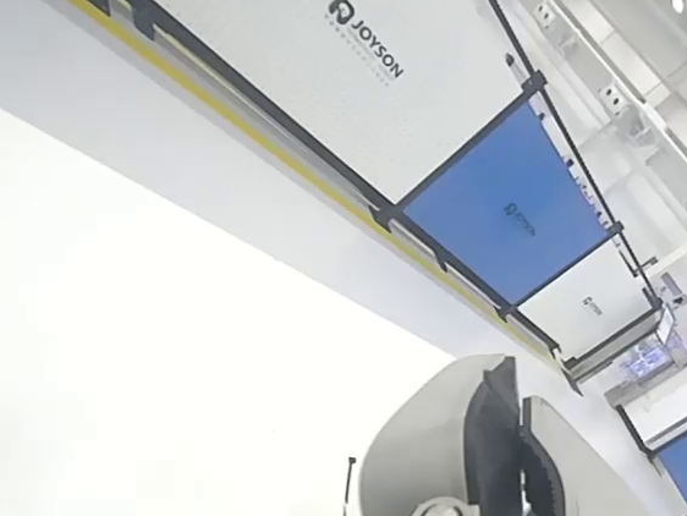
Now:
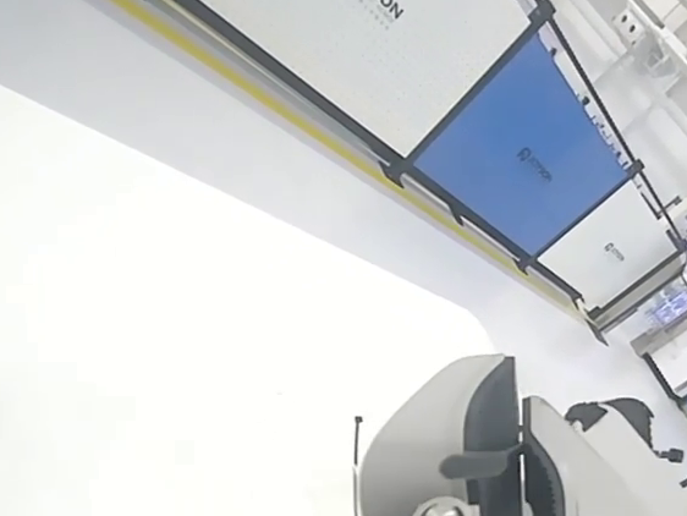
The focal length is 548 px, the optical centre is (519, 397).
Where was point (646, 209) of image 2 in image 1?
[623, 267]
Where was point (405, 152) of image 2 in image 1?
[395, 199]
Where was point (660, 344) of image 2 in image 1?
[633, 396]
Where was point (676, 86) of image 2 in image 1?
[655, 156]
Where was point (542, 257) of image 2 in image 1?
[522, 306]
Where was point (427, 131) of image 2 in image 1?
[417, 181]
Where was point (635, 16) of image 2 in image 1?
[619, 90]
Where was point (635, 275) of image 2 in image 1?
[611, 329]
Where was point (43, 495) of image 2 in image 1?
out of view
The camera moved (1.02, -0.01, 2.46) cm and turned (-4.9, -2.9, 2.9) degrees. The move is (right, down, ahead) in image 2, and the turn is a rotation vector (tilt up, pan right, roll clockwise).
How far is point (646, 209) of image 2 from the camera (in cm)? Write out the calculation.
In image 1: (623, 267)
Lens distortion: small
Corrected for the turn = (623, 267) rotated by (4.9, 2.9, -2.9) degrees = (647, 209)
Disparity in x = 647 - 646 = 1 px, too small to triangulate
Estimated depth ~ 341.5 cm
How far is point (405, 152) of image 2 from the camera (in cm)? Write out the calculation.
In image 1: (395, 199)
Lens distortion: small
Corrected for the turn = (395, 199) rotated by (4.9, 2.9, -2.9) degrees = (409, 153)
Disparity in x = 409 - 405 = 4 px, too small to triangulate
Estimated depth ~ 244.8 cm
